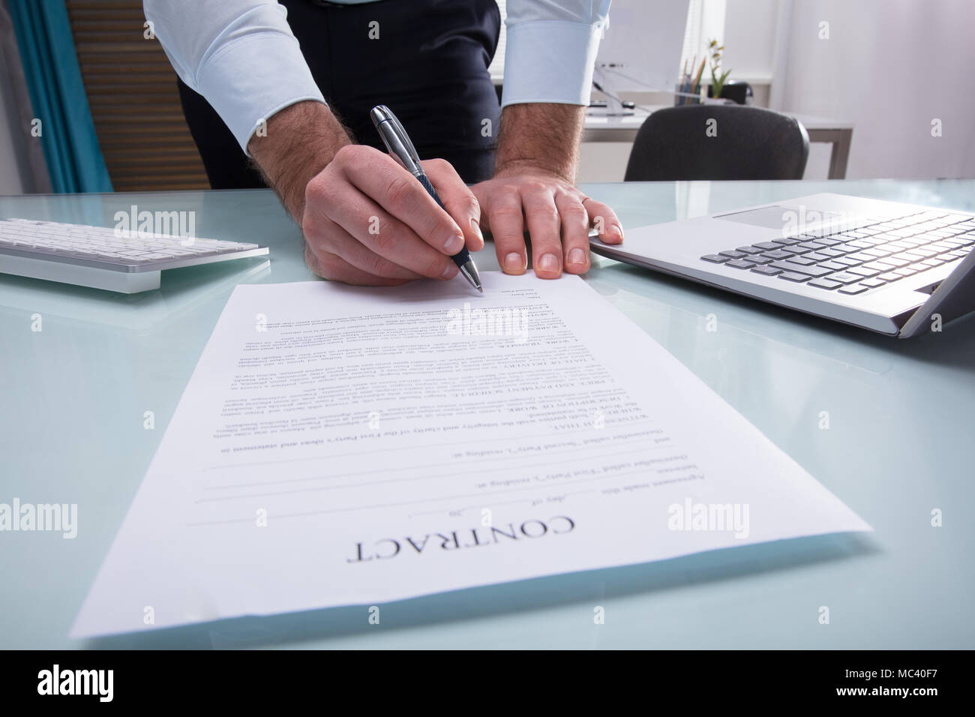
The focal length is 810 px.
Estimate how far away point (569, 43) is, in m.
0.655
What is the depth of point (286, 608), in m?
0.221
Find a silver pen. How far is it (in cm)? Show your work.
Position in the image: (416, 171)
Edge pixels: (377, 104), (483, 292)
Apparent size = sqrt((483 - 377)^2 + (292 - 104)^2) = 216 px
Physical size: about 11.8 cm
Depth = focal length * physical size / apparent size = 810 * 11.8 / 216 = 44.2 cm
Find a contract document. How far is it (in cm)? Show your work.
Position in the image: (434, 454)
Edge pixels: (142, 490), (785, 454)
Apparent size = sqrt((785 - 142)^2 + (490 - 454)^2) = 644 px
Physical size: about 21.1 cm
Depth = focal length * physical size / apparent size = 810 * 21.1 / 644 = 26.5 cm
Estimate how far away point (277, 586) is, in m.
0.226
